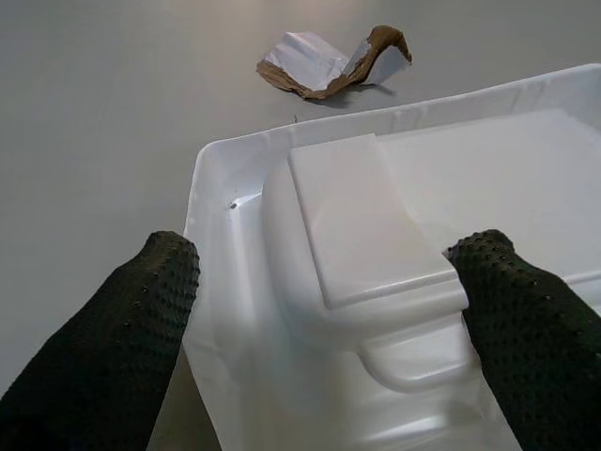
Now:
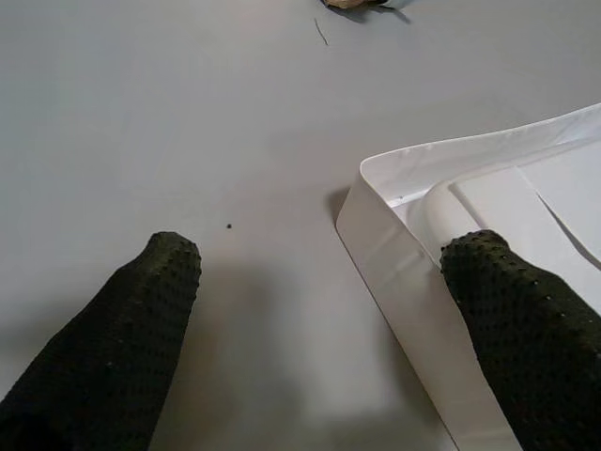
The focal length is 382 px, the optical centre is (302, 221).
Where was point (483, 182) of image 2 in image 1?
hidden
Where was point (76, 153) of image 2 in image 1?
hidden
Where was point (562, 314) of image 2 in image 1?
on the gripper
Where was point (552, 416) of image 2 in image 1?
on the gripper
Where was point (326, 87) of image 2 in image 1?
hidden
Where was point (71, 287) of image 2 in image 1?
out of view
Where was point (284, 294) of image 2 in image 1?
out of view
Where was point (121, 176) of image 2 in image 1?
hidden
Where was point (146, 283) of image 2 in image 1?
on the gripper
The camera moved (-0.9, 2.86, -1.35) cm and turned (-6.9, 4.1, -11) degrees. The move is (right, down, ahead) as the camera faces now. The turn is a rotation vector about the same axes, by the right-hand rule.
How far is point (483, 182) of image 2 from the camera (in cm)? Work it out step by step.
In image 1: hidden, so can't triangulate
Depth by eye ≈ 14.0 cm
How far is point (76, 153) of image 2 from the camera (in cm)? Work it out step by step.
In image 1: hidden, so can't triangulate
Depth by eye ≈ 13.7 cm
